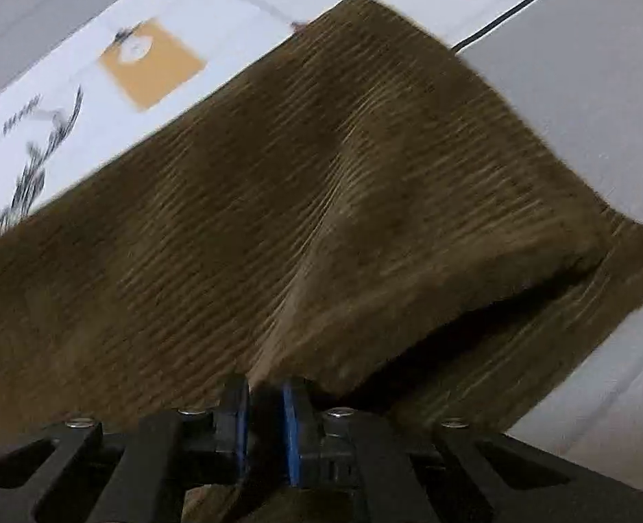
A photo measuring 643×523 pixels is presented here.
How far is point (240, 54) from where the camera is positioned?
325mm

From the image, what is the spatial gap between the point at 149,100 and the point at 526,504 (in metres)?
0.335

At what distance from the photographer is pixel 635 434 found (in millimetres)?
170

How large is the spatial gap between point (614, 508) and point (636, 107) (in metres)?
0.251

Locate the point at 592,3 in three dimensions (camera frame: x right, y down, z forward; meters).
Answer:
(0.187, -0.171, 0.277)

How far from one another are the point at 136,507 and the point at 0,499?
2.0cm

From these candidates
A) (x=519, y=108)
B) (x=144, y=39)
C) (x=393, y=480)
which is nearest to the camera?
(x=393, y=480)

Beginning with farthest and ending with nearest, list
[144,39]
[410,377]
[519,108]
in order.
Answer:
[144,39] → [519,108] → [410,377]

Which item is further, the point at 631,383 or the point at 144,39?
the point at 144,39

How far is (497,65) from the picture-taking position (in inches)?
10.57

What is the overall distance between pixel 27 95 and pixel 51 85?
1.10 inches

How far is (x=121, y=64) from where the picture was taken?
1.174 ft

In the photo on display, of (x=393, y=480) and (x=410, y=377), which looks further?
(x=410, y=377)

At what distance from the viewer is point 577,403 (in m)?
0.175

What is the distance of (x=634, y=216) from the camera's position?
21.0cm

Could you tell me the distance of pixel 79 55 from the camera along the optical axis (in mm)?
384

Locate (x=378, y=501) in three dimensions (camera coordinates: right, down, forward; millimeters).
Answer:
(9, 34, 67)

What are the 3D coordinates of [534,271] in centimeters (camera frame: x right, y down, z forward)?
(7.1, 0.3, 16.0)

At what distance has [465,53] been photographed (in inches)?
10.93

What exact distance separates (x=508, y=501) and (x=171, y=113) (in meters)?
0.307

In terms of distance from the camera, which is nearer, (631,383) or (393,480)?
(393,480)

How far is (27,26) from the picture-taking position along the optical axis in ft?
1.488
